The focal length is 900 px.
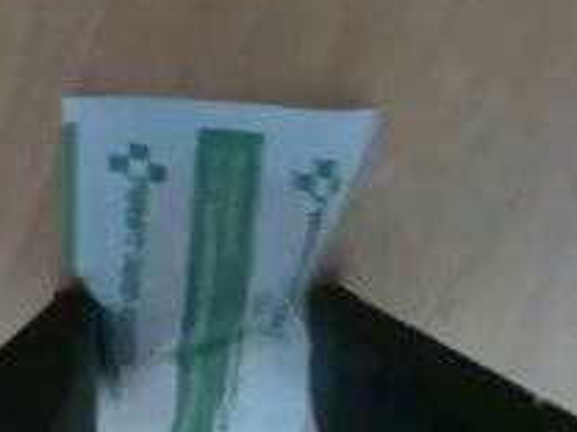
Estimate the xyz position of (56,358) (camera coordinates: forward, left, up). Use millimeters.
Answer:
(83, 22, -13)

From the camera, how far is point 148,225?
3.59 inches

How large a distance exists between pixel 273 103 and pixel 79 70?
0.019m

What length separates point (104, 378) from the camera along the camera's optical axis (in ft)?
0.335

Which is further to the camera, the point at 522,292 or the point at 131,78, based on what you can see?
the point at 522,292

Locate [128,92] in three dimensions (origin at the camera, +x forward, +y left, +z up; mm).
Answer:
(83, 15, 12)

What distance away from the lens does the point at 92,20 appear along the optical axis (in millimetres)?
78

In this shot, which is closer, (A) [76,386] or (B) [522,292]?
(A) [76,386]

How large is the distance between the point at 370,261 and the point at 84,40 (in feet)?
0.127

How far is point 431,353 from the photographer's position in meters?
0.090

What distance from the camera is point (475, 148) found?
92 mm

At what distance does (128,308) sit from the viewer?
0.319 feet

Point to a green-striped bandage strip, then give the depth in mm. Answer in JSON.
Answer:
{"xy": [203, 322], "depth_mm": 99}

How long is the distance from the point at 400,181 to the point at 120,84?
0.098 feet

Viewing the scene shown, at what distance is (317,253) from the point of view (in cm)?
9.7

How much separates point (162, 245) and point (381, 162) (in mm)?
23

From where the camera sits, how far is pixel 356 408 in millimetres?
92
